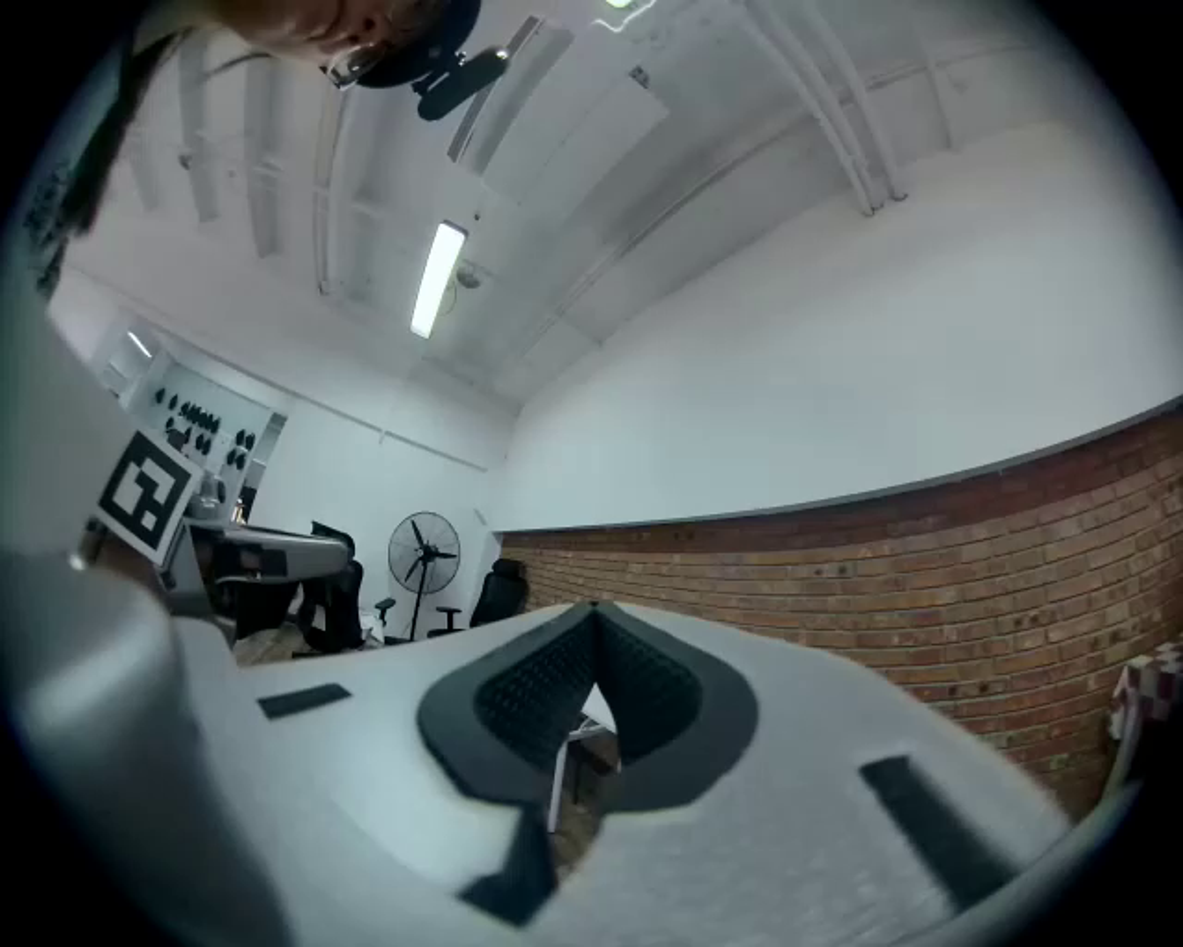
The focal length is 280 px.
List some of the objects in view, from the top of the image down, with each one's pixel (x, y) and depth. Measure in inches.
- fluorescent ceiling light: [450, 239]; 53.1 in
- black pedestal fan: [424, 550]; 92.5 in
- black office chair: [505, 589]; 89.5 in

